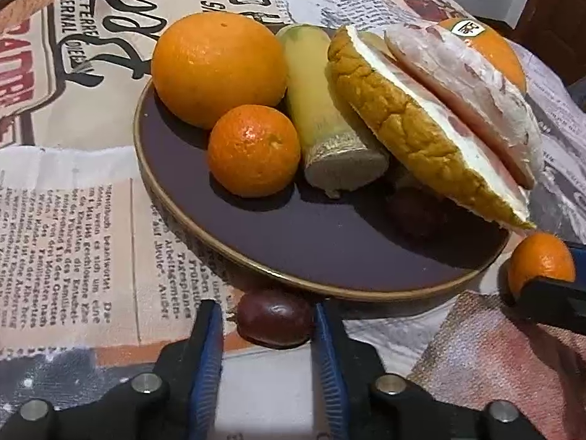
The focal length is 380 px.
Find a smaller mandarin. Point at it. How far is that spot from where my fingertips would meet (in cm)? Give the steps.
Where the fingertips would meet: pixel (270, 315), depth ~ 13.1 cm
Smaller mandarin: pixel (254, 147), depth ~ 13.7 cm
Forward = object depth - fingertip depth = 13.7 - 13.1 = 0.6 cm
Right of the fingertips ~ -0.6 cm
Down from the fingertips ~ -6.0 cm
Straight-line distance = sqrt(forward**2 + right**2 + down**2) = sqrt(0.6**2 + (-0.6)**2 + (-6.0)**2) = 6.1 cm
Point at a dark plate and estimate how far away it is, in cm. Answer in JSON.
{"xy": [340, 248], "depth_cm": 14.4}
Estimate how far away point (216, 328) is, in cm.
10.8
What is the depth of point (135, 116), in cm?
16.1
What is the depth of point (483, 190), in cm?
11.0
